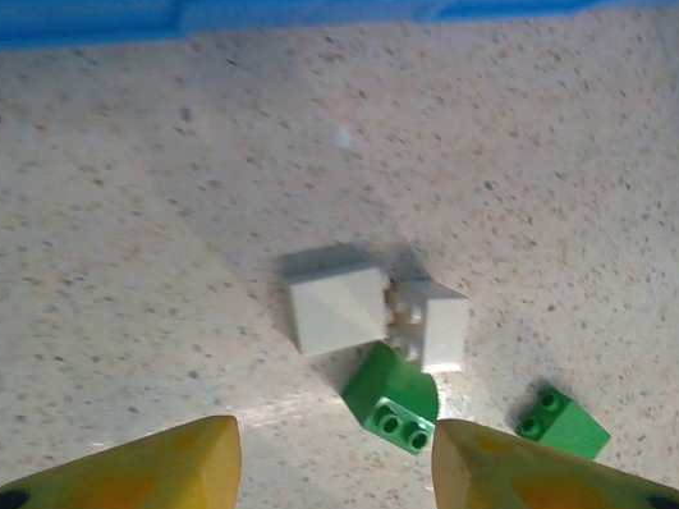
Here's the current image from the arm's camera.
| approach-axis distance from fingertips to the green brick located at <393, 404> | 3.5 in |
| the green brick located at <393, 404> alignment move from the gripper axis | right by 0.9 in, then down by 2.8 in |
